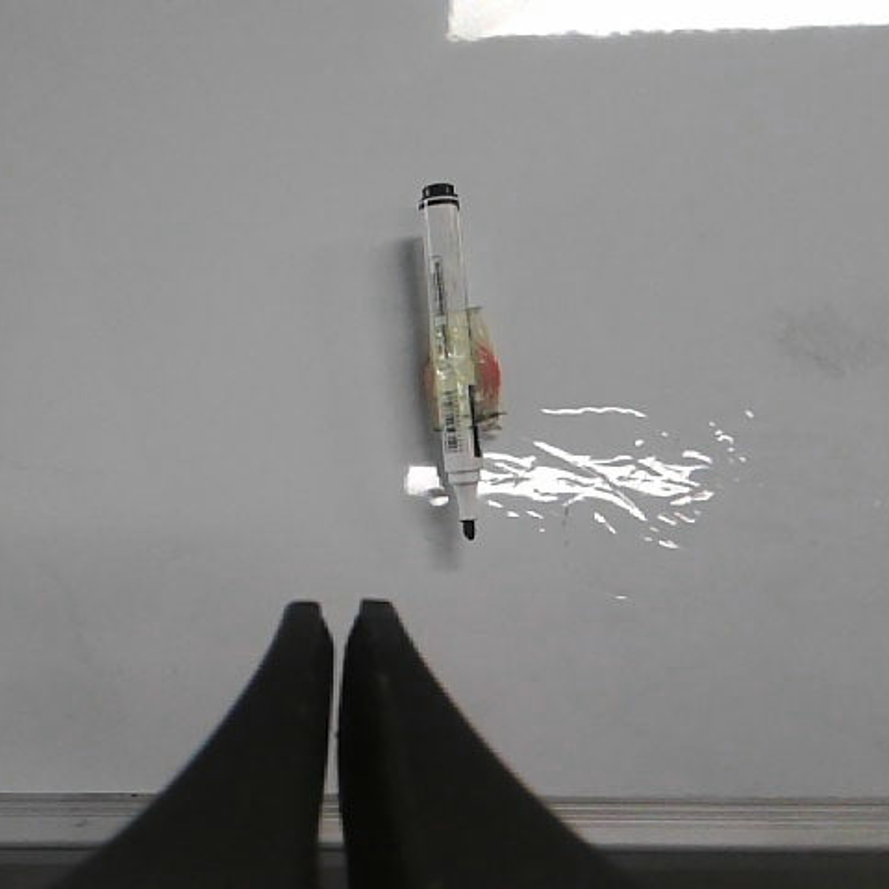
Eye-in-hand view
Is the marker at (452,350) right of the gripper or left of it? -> right
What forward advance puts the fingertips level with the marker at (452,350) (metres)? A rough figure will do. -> 0.24 metres
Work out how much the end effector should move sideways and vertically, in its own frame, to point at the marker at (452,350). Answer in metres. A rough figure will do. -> 0.05 metres right, 0.03 metres down
